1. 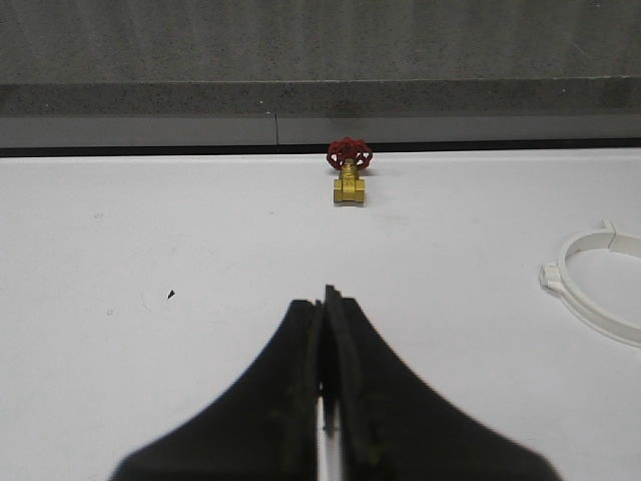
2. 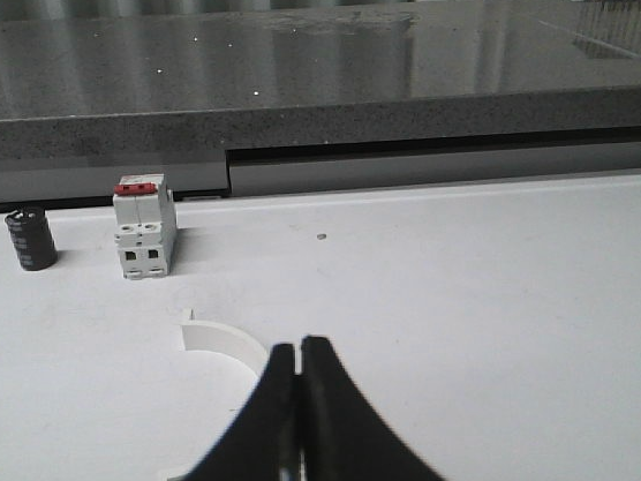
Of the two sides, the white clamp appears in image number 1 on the right.
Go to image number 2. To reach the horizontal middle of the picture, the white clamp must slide right.
